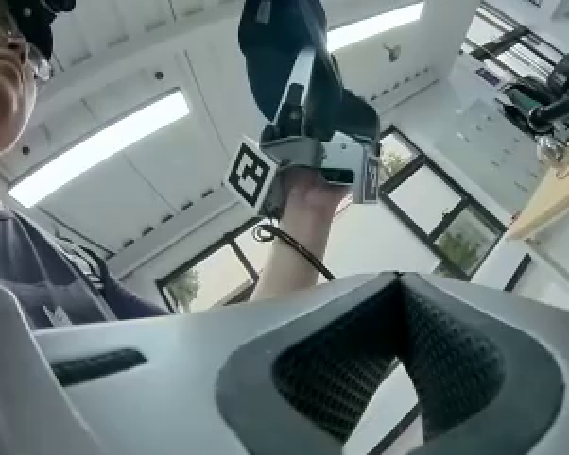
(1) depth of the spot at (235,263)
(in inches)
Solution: 132in
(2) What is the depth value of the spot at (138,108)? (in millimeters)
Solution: 1603mm
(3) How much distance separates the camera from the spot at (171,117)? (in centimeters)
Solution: 175cm
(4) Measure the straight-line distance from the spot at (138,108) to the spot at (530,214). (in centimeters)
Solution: 220cm
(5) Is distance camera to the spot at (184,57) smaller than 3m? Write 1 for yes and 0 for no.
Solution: 1
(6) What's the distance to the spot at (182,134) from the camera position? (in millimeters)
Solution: 2363mm
